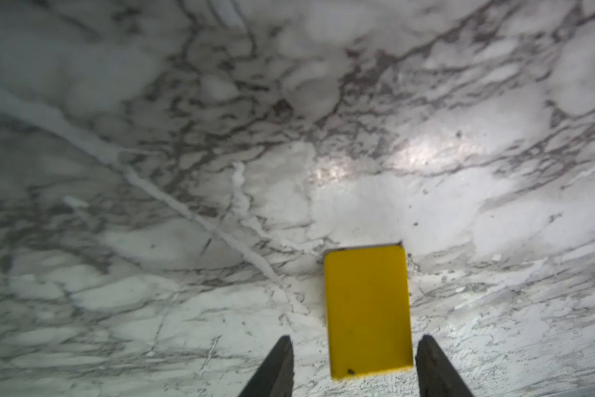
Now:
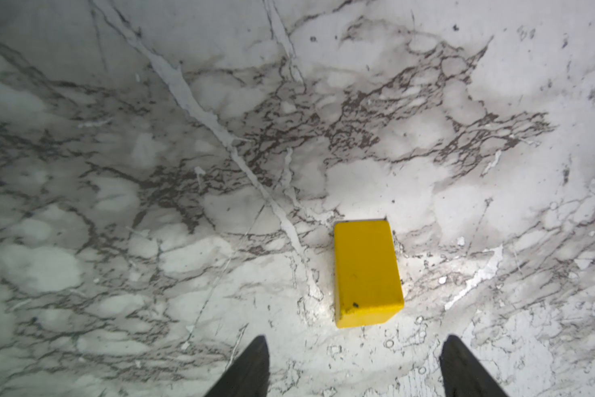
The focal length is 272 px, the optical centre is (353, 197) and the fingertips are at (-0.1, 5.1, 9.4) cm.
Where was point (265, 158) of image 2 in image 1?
[194, 180]
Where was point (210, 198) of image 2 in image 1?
[114, 235]
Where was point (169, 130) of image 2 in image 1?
out of view
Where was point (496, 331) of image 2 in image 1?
[503, 318]
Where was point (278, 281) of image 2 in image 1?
[250, 305]
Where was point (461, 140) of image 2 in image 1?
[554, 141]
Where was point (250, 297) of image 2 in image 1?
[217, 318]
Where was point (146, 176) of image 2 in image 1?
out of view
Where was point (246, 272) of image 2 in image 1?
[205, 301]
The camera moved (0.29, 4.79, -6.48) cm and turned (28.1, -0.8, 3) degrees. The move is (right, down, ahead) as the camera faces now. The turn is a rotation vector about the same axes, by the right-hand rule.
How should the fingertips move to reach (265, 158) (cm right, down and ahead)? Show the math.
Same point in image 1: (194, 180)
Lens distortion: small
With the camera's turn undone = (194, 180) rotated by (-28.1, 0.8, -3) degrees = (186, 330)
Parallax in y = 330 − 158 = 172 px
Pixels from centre = 330 − 197 = 133 px
Depth = (focal length × move down − pixels from centre × move ahead) / parallax = (272 × 4.79 − 133 × (-6.48)) / 172 = (1302.88 − (-861.84)) / 172 = 2164.72 / 172 = 12.6 cm
Right of the camera = (x − centre x) × depth / focal length = (265 − 353) × 12.6 / 272 = -4.1 cm
Down from the camera = (y − centre y) × depth / focal length = (158 − 197) × 12.6 / 272 = -1.8 cm
Offset = (right, down, depth) − fingertips = (-4.1, -1.8, 12.6) − (-0.1, 5.1, 9.4) = (-4.0, -6.9, 3.2) cm
Between the fingers? no
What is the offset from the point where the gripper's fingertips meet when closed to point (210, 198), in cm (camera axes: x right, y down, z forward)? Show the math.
Same point in image 1: (114, 235)
Lens distortion: small
With the camera's turn undone = (114, 235) rotated by (-28.1, 0.8, -3) degrees = (72, 410)
Parallax in y = 410 − 198 = 212 px
Pixels from centre = 410 − 197 = 213 px
Depth = (focal length × move down − pixels from centre × move ahead) / parallax = (272 × 4.79 − 213 × (-6.48)) / 212 = (1302.88 − (-1380.24)) / 212 = 2683.12 / 212 = 12.7 cm
Right of the camera = (x − centre x) × depth / focal length = (210 − 353) × 12.7 / 272 = -6.7 cm
Down from the camera = (y − centre y) × depth / focal length = (198 − 197) × 12.7 / 272 = 0.0 cm
Offset = (right, down, depth) − fingertips = (-6.7, 0.0, 12.7) − (-0.1, 5.1, 9.4) = (-6.6, -5.1, 3.3) cm
Between the fingers? no
